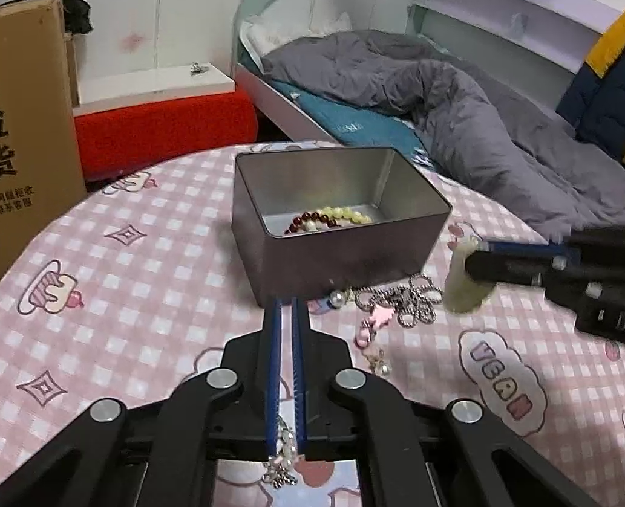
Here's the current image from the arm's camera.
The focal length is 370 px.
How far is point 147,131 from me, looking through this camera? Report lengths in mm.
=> 1271 mm.
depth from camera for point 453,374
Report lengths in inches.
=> 9.4 in.
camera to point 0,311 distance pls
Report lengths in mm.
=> 196 mm.
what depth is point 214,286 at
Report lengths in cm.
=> 26.1 cm.
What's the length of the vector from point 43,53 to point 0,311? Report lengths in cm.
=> 77.9 cm.
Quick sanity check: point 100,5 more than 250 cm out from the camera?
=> No.
